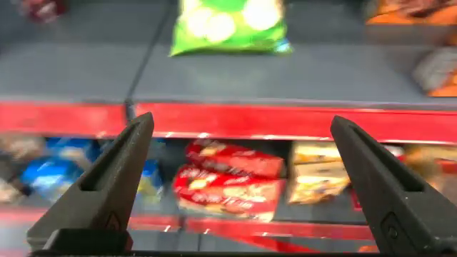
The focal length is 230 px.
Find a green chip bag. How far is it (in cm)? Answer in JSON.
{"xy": [221, 25], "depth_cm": 30.6}
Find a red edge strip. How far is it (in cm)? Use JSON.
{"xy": [93, 120], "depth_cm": 28.0}
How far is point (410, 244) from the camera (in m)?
0.069
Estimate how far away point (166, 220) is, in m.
0.609
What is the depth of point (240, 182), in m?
0.520
